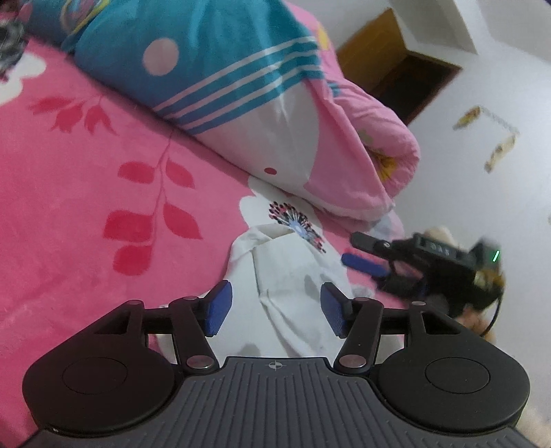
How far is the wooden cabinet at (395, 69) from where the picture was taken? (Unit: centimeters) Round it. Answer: ~214 cm
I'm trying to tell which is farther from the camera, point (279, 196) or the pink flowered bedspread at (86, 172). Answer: Point (279, 196)
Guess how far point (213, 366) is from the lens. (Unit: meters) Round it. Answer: ~0.06 m
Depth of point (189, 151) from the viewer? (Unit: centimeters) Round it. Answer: ~36 cm
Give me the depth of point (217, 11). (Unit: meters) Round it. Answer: ~0.26 m
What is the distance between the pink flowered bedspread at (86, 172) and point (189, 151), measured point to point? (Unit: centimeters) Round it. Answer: ~18 cm
